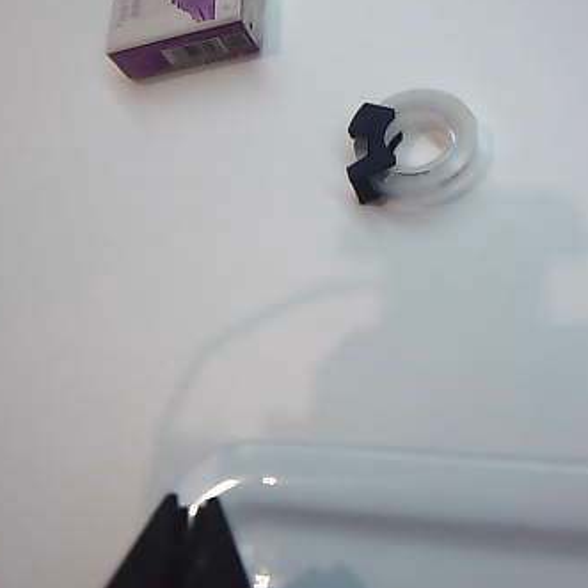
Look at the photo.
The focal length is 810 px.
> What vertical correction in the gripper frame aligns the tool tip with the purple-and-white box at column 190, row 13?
0.039 meters down
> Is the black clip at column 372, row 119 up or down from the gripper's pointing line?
down
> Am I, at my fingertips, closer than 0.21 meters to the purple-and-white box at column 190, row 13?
no
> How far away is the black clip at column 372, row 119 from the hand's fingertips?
about 0.252 meters
